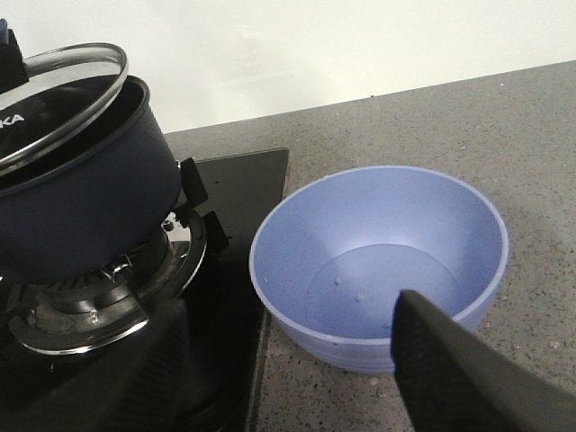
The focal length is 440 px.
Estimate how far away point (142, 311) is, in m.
0.339
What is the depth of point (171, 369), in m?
0.099
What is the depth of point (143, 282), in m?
0.357
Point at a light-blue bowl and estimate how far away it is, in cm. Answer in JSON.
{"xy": [364, 234], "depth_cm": 33.3}
